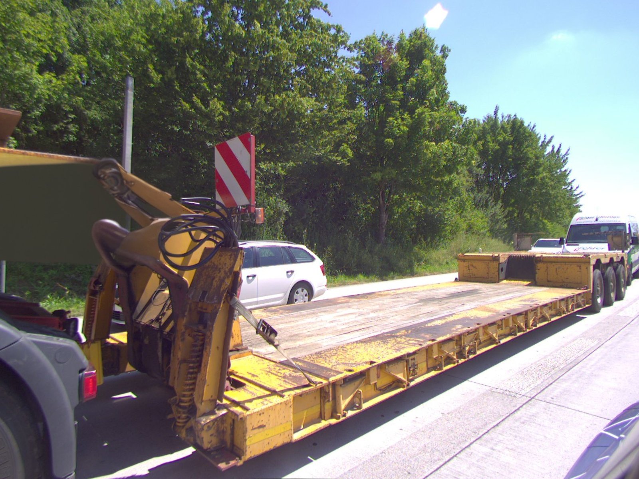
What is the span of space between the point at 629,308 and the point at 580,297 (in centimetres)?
255

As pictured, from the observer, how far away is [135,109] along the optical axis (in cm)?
234

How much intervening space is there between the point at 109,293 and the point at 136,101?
7.08 ft

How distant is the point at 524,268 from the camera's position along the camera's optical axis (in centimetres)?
956

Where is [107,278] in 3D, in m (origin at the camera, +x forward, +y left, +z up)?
(3.70, 2.05, -0.36)

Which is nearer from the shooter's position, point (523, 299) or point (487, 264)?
point (523, 299)

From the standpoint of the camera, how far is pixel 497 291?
734cm

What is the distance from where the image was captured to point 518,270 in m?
9.67

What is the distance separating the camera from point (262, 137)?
2.36 metres

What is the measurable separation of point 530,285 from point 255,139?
310 inches

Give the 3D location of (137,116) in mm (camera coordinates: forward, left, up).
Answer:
(2325, 1106, 717)

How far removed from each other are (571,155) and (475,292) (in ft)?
133

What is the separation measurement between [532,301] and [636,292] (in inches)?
314

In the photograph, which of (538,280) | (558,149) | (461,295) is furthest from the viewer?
(558,149)

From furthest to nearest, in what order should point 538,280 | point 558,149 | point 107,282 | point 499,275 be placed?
point 558,149
point 499,275
point 538,280
point 107,282

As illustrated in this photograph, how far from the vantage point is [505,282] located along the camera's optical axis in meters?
9.22

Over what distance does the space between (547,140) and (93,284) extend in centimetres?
4587

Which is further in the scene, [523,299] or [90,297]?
[523,299]

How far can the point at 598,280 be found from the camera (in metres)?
8.47

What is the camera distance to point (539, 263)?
887 cm

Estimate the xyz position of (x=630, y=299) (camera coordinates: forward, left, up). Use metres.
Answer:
(10.26, -7.61, -1.42)

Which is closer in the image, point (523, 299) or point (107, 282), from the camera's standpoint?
point (107, 282)

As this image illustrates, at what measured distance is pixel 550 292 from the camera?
7117mm
